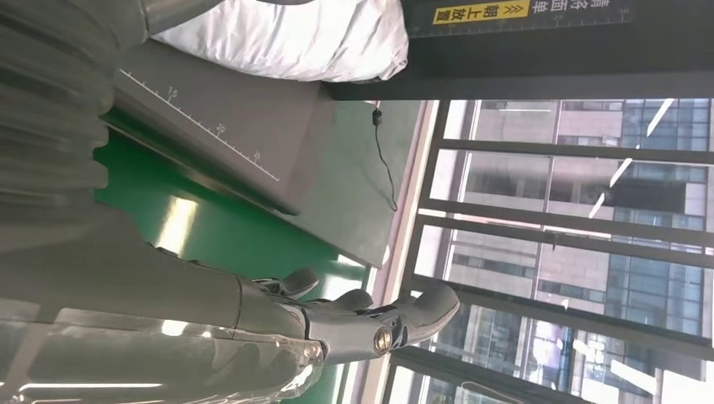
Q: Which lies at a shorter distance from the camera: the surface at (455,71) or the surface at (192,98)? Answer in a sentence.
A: The closer one is the surface at (192,98).
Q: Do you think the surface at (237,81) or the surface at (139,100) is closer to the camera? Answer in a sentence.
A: It's the surface at (139,100).
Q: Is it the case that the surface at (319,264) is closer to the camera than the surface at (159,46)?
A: No
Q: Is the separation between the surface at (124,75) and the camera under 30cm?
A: Yes
